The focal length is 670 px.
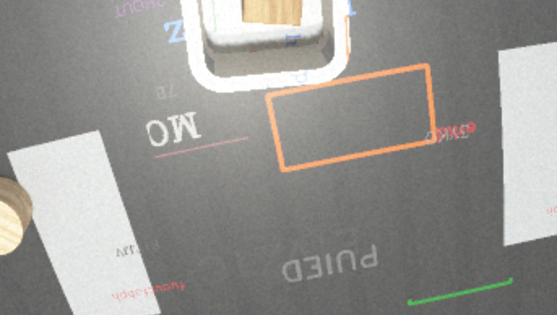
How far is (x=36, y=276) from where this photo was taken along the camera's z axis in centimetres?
41.1

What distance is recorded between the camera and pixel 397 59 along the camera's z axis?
36.9 cm

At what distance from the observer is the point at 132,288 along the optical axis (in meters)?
0.42

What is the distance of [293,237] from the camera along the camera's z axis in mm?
413

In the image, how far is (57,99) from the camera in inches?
14.30
